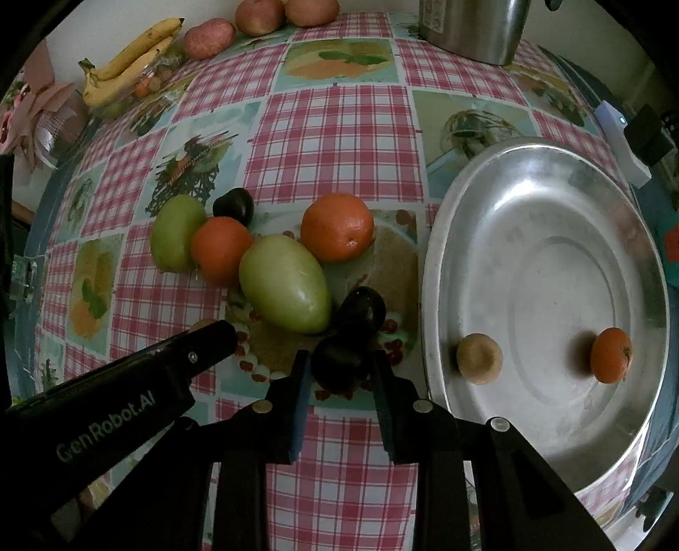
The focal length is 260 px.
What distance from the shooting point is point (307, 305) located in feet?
0.379

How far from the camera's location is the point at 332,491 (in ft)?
0.384

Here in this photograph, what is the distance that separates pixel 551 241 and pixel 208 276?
0.699 ft

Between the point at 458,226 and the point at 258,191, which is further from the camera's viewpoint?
the point at 258,191

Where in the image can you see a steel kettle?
(471, 30)

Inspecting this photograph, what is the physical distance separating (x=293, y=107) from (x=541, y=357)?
0.257 m

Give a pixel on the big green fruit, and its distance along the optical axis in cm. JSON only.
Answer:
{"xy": [284, 284], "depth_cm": 11.0}

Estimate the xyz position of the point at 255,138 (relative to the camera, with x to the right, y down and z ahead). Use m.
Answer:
(-0.065, -0.120, 0.171)

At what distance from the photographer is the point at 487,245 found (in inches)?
5.24

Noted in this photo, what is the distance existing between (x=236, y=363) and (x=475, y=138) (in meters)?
0.225

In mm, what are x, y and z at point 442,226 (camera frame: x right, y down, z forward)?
(47, -30, 109)

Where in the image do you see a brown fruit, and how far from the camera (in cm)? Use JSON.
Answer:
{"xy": [479, 358], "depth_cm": 10.6}

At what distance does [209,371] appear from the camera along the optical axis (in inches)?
5.62

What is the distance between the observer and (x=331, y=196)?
12.1cm

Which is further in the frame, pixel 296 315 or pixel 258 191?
pixel 258 191

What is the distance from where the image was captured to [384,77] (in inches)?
6.68

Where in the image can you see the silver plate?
(551, 178)

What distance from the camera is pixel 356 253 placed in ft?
0.420

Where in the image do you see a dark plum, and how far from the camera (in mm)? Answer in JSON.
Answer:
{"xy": [339, 368], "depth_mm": 112}

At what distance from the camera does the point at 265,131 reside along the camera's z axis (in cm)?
17.2

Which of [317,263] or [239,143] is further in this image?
[239,143]

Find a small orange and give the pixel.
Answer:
(611, 355)

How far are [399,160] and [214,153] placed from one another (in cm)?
14.6
